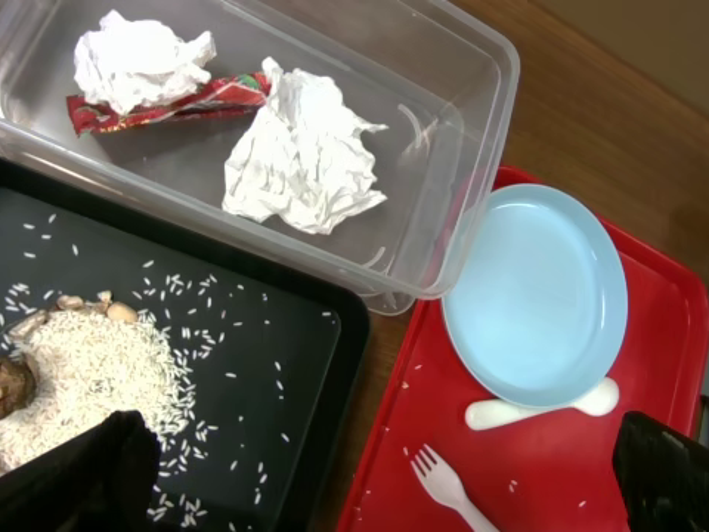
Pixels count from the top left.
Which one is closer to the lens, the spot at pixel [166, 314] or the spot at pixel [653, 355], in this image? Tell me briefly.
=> The closer one is the spot at pixel [166, 314].
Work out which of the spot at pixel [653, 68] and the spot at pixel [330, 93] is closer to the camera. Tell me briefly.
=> The spot at pixel [330, 93] is closer to the camera.
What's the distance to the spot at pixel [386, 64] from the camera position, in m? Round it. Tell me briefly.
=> About 0.38 meters.
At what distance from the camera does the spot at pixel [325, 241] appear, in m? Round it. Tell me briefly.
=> The spot at pixel [325, 241] sits about 0.36 meters away.
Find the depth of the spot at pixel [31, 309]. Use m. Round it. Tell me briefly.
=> 0.31 meters from the camera.
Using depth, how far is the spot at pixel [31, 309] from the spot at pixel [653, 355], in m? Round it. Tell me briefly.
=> About 0.50 meters, straight-line.
